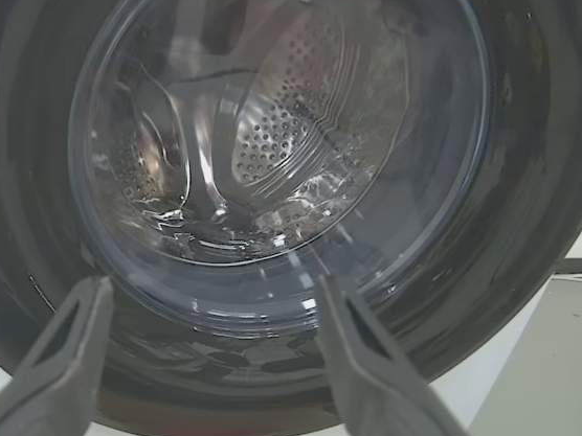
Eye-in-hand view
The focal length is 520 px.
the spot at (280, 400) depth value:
0.413 m
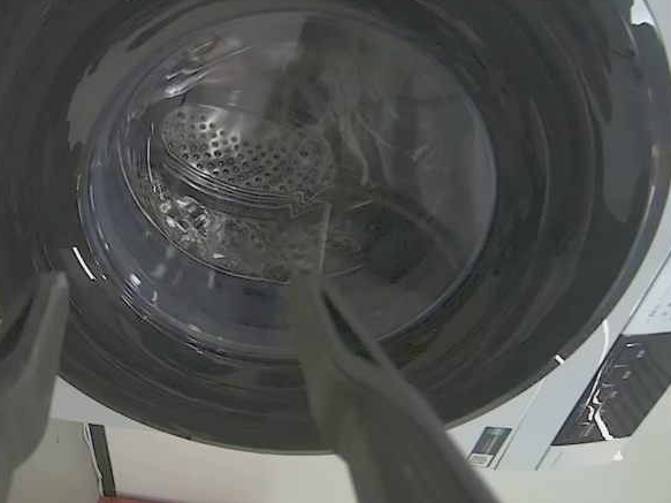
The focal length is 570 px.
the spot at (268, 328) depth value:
0.500 m
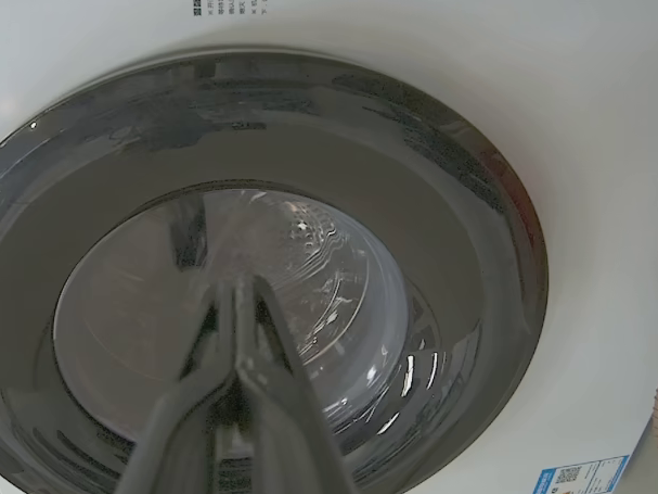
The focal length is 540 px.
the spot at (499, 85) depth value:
0.341 m
